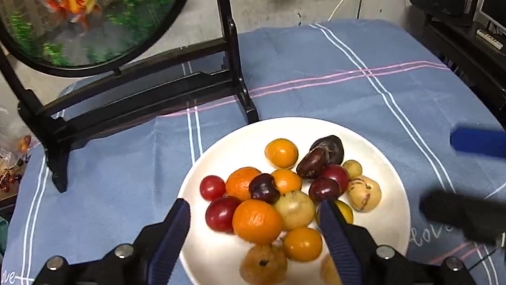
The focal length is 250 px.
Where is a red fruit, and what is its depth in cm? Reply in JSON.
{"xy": [211, 188], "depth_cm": 27.2}
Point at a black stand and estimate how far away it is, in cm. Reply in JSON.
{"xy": [58, 134], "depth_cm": 33.6}
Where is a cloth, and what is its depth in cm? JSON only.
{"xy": [366, 77], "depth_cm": 39.6}
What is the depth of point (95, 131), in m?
0.36
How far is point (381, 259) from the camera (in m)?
0.07
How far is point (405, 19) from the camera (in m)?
1.06
